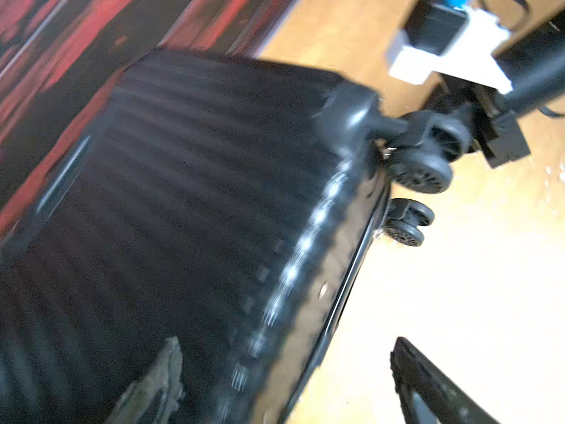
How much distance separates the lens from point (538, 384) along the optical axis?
268mm

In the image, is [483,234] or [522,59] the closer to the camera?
[522,59]

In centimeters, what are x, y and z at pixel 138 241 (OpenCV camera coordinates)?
(-11.0, 2.1, 17.7)

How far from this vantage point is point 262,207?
0.156 metres

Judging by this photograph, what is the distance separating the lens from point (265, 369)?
13.8 cm

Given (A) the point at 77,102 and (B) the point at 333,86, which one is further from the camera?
(A) the point at 77,102

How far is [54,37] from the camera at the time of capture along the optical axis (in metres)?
0.303

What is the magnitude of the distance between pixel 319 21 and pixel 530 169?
1.520 ft

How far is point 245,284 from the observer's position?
0.146 meters

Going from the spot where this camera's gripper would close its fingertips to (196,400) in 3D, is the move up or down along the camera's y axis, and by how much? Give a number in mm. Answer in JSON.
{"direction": "down", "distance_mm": 50}

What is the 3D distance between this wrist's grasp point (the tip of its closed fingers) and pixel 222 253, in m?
0.075

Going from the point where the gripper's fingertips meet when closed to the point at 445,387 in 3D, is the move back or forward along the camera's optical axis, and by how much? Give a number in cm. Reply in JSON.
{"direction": "back", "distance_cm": 2.8}

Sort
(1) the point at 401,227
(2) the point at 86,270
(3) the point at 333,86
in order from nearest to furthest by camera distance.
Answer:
1. (3) the point at 333,86
2. (2) the point at 86,270
3. (1) the point at 401,227

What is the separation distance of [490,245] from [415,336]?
149 millimetres

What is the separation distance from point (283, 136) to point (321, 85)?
0.042 m

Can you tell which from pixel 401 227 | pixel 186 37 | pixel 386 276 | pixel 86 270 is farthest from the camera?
pixel 186 37

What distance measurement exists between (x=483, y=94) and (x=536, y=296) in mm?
254

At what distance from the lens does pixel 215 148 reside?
180mm

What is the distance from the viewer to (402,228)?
0.972ft

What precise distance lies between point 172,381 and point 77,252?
0.173m

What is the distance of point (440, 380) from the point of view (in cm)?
7.0

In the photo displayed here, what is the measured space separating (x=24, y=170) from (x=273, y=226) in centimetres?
43.0

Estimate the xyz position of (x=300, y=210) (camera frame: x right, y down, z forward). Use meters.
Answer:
(0.011, -0.001, 0.149)

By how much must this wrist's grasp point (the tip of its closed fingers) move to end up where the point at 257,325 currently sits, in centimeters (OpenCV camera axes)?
(-1.2, 1.2, 4.4)

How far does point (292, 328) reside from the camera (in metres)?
0.147

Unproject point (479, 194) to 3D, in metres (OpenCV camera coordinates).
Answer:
(0.273, -0.023, 0.338)

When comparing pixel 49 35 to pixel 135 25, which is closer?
pixel 49 35
